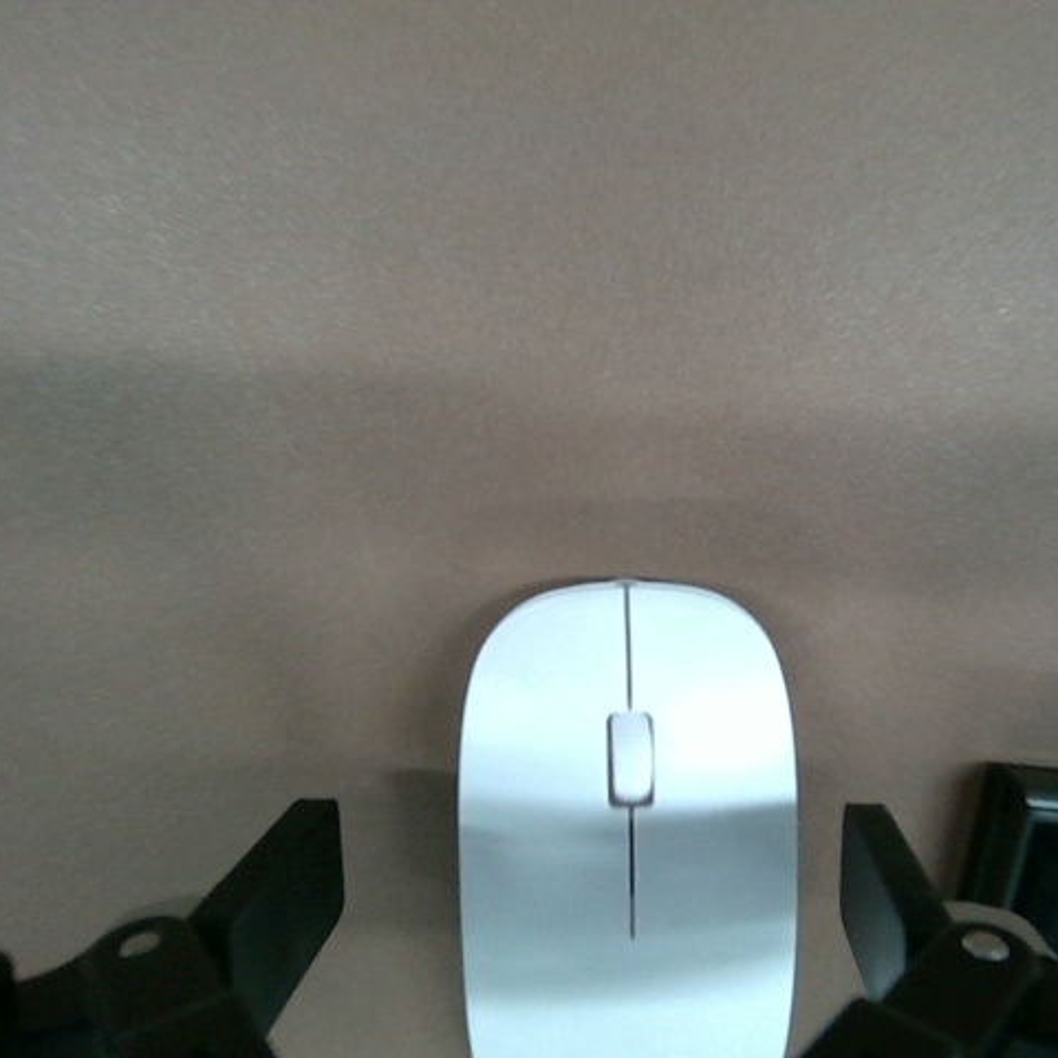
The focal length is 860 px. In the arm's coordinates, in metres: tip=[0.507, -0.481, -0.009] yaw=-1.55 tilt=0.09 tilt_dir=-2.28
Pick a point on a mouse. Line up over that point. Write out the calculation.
Mouse: pixel (627, 851)
Spot straight below the gripper: (592, 861)
Offset right in the picture ~ 0.005 m
Offset up in the picture ~ 0.018 m
Picture right, in the arm's axes = (cos(yaw), sin(yaw)) = (cos(-1.55), sin(-1.55)) = (0.021, -1.000)
Picture up, in the arm's axes = (-sin(yaw), cos(yaw)) = (1.000, 0.021)
Move = offset right * picture right + offset up * picture up = 0.005 * (0.021, -1.000) + 0.018 * (1.000, 0.021) = (0.018, -0.005) m
New position = tip + move = (0.507, -0.481) + (0.018, -0.005) = (0.525, -0.486) m
Length of the move = sqrt(0.018**2 + (-0.005)**2) = 0.019 m
Already lined up (within 0.02 m)? 0.019 < 0.02, so yes
